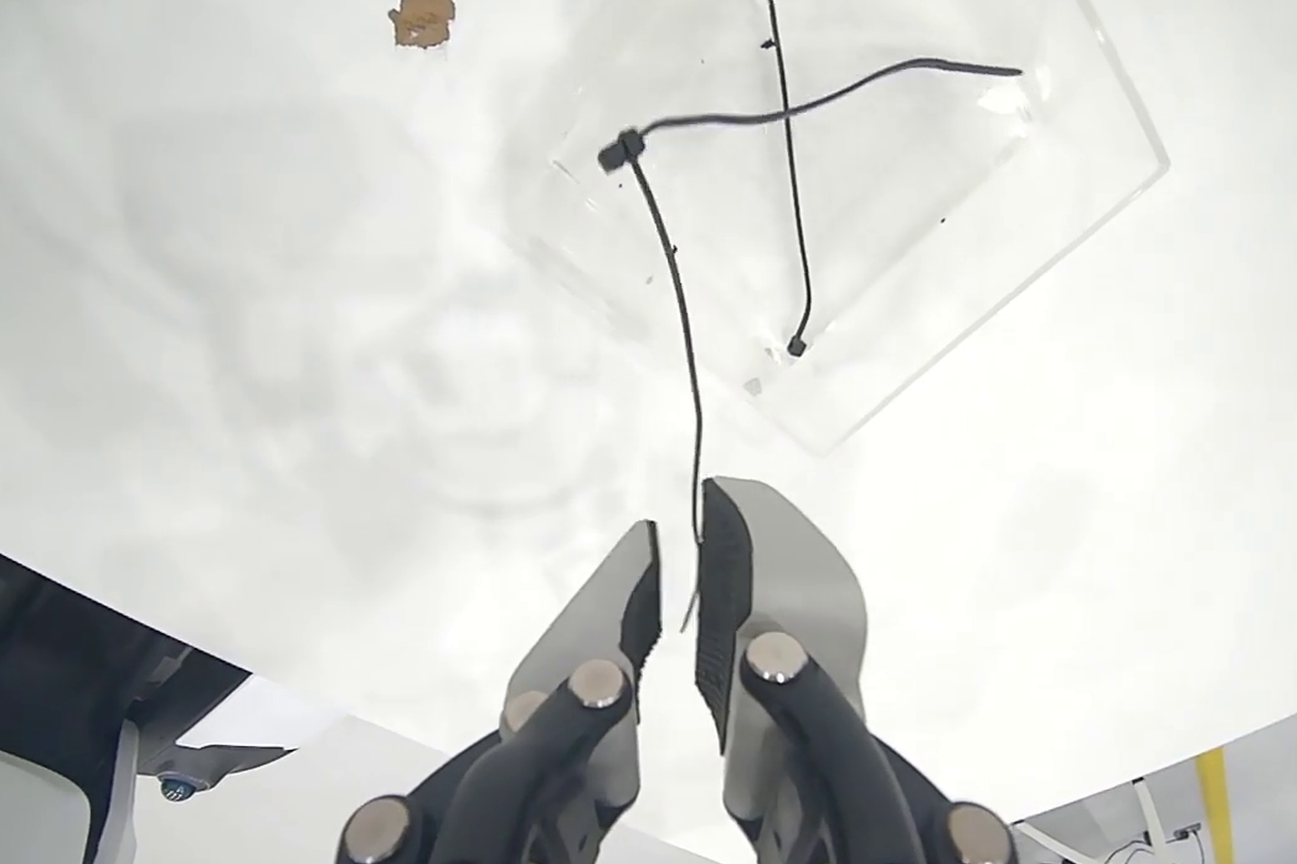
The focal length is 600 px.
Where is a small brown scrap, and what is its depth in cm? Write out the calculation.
Pixel: (426, 19)
Endpoints: (389, 11), (454, 19)
Size in pixels = √((454 - 389)² + (19 - 11)²) = 65 px
Actual size ≈ 1.3 cm
Depth = focal length × actual size / size in pixels = 600 × 1.3 / 65 = 12.0 cm
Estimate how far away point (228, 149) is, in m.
0.13
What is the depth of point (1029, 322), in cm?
18.0
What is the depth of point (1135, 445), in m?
0.22
